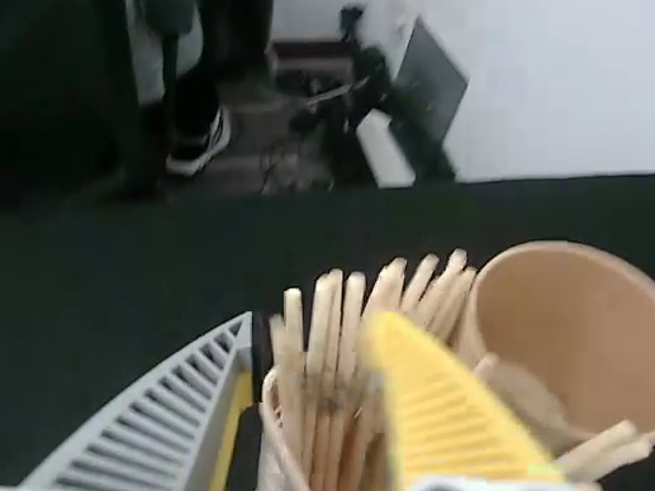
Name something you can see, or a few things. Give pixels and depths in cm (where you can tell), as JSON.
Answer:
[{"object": "paper cup", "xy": [589, 330], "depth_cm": 23.4}, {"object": "chopsticks", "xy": [323, 363]}]

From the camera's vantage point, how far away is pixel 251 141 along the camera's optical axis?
50.71 inches

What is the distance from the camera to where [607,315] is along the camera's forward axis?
22.5 cm

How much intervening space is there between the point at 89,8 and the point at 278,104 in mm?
821

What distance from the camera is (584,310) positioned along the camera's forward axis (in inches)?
9.09

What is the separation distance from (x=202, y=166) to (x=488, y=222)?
2.796 feet

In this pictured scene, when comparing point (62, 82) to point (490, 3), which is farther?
point (490, 3)

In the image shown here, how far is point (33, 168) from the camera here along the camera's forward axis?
2.317 feet

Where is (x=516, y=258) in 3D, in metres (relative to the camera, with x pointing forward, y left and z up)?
(0.221, -0.070, -0.005)

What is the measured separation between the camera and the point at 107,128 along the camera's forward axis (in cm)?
69.3

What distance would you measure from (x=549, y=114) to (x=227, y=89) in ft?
2.508

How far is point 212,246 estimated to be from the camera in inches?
16.55

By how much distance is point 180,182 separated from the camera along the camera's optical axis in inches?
46.34

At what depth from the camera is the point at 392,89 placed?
1.292 meters

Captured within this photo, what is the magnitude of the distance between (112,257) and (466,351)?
0.287m

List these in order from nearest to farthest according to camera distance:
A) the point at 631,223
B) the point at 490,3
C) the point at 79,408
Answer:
1. the point at 79,408
2. the point at 631,223
3. the point at 490,3

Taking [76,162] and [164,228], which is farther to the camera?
[76,162]

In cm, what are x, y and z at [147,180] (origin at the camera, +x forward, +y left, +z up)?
(76.3, 24.3, 8.8)
